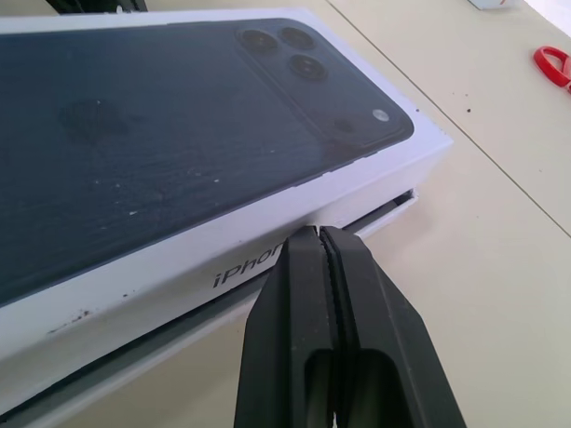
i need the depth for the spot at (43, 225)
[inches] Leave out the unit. 2.9
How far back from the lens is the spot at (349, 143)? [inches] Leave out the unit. 4.7
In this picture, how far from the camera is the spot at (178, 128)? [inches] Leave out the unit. 3.9
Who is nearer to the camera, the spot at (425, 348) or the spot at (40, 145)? spot at (425, 348)
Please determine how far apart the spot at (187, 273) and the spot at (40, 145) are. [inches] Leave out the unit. 1.8
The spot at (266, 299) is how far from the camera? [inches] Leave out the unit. 2.9
